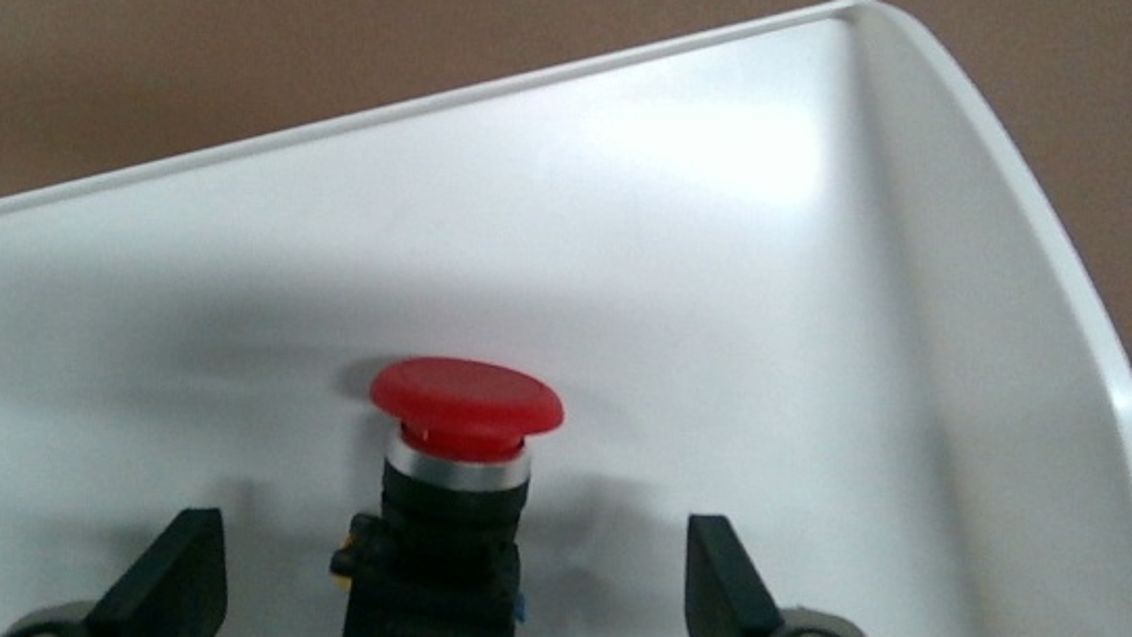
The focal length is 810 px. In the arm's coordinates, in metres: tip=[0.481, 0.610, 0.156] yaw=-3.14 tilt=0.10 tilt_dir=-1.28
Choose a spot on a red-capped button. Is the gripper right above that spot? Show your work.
Red-capped button: pixel (462, 450)
Spot straight below the gripper: (463, 537)
Error right in the image ≈ 0.000 m
Error up in the image ≈ 0.018 m
Image right, in the arm's axes = (cos(yaw), sin(yaw)) = (cos(-3.14), sin(-3.14)) = (-1.000, -0.002)
Image up, in the arm's axes = (-sin(yaw), cos(yaw)) = (0.002, -1.000)
Move = error right × image right + error up × image up = 0.000 × (-1.000, -0.002) + 0.018 × (0.002, -1.000) = (0.000, -0.018) m
Target = tip + move = (0.481, 0.610) + (0.000, -0.018) = (0.481, 0.592) m
Distance to move = √(0.000² + (-0.018)²) = 0.018 m
Lined up (within 0.02 m)? 0.018 < 0.02, so yes
